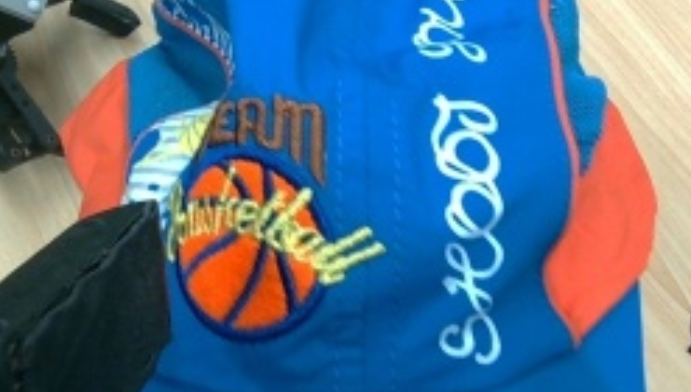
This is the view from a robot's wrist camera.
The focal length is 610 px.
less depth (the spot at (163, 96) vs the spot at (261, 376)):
The spot at (261, 376)
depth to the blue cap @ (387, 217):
0.104 m
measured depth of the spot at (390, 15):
0.139 m
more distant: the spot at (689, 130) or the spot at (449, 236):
The spot at (689, 130)
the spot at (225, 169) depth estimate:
0.107 m
